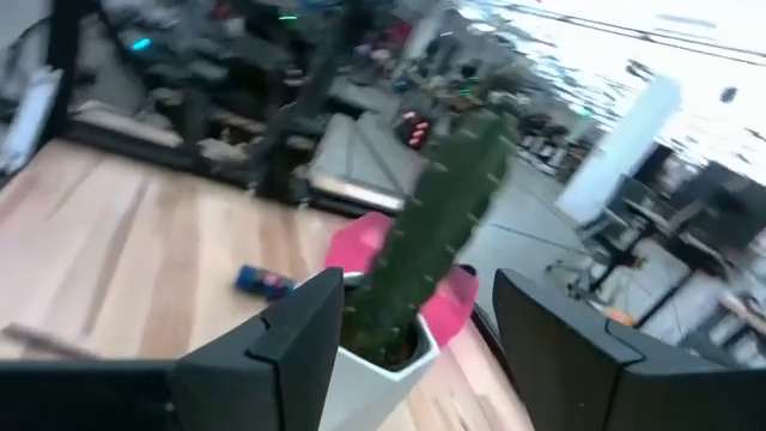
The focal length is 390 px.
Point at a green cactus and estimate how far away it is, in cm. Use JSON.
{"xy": [461, 178], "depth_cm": 30.6}
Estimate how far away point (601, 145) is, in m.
4.911
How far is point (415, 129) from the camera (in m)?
5.588
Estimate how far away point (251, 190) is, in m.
0.760
